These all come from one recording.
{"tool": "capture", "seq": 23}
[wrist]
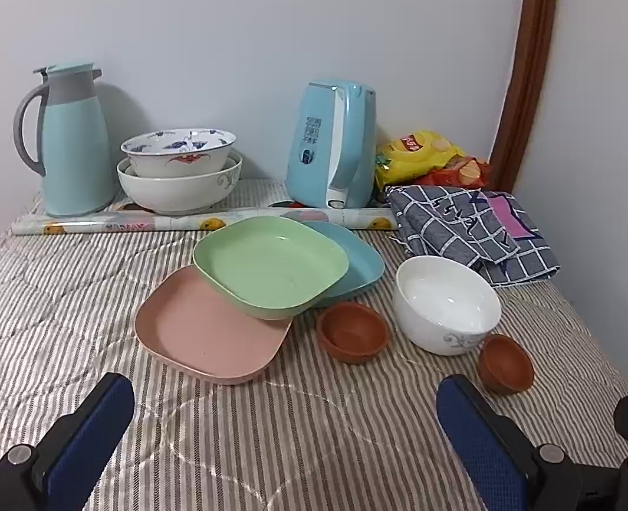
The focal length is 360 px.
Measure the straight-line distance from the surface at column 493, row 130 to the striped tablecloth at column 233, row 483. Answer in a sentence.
It comes to 82.3 centimeters.
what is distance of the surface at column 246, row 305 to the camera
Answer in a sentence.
The camera is 30.3 centimeters from the surface at column 246, row 305.
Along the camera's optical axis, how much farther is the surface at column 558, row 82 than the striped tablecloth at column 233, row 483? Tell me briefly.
By about 33.6 centimeters.
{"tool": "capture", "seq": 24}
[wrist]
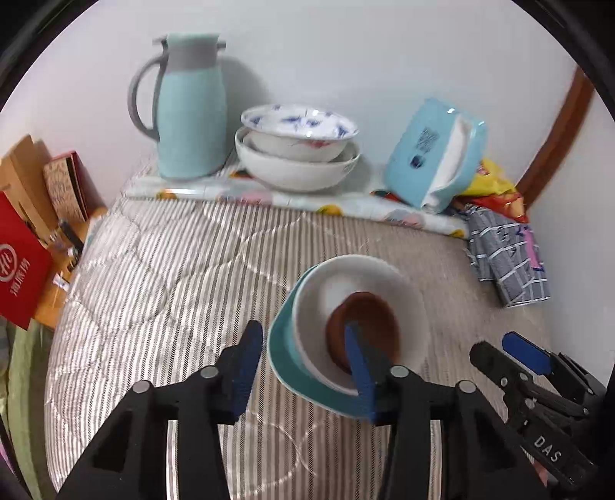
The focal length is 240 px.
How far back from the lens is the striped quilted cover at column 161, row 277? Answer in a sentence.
It's about 24.3 centimeters away.
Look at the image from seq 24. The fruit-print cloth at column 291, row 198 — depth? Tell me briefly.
Approximately 31.8 centimeters.
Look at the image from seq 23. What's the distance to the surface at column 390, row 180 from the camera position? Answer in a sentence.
The depth is 60.9 centimeters.
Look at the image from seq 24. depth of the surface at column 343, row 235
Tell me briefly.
Somewhere near 32.3 centimeters.
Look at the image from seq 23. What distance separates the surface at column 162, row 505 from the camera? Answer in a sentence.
Its depth is about 19.5 centimeters.
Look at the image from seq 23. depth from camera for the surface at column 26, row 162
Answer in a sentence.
It's roughly 39.7 centimeters from the lens.
